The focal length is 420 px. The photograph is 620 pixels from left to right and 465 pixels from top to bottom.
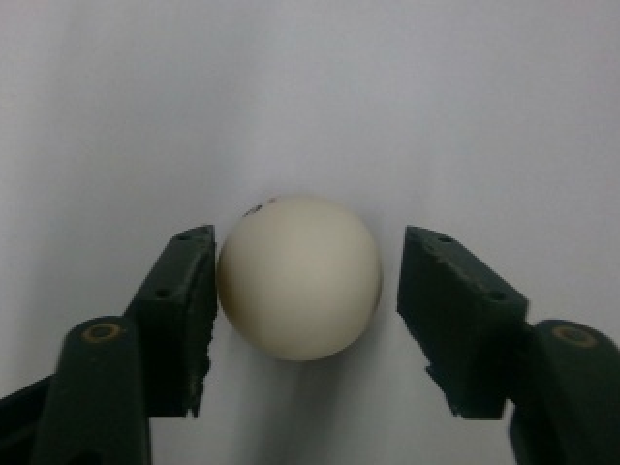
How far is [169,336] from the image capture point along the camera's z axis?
0.223 feet

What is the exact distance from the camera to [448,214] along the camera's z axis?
12.9cm

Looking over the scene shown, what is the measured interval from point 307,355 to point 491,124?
0.091 m

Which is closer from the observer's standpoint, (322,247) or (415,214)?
(322,247)

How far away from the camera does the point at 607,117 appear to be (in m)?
0.130

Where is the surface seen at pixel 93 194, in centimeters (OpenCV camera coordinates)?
(-6.9, -1.2, 12.9)

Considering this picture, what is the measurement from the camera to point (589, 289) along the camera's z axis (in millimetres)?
127

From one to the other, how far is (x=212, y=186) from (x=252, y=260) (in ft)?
0.190

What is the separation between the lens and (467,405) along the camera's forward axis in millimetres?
73

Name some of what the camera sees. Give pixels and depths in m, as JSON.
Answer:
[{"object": "small cream-white ball", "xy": [299, 278], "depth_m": 0.076}]

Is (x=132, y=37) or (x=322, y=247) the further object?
(x=132, y=37)

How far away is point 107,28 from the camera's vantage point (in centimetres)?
13.2

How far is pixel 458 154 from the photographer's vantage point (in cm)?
13.0

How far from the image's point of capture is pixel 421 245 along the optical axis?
90 millimetres

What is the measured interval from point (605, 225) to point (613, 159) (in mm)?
19

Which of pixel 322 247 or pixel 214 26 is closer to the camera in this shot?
pixel 322 247

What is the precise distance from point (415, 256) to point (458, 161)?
0.168ft

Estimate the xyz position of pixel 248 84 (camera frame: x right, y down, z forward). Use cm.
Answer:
(-1.9, -4.7, 13.1)
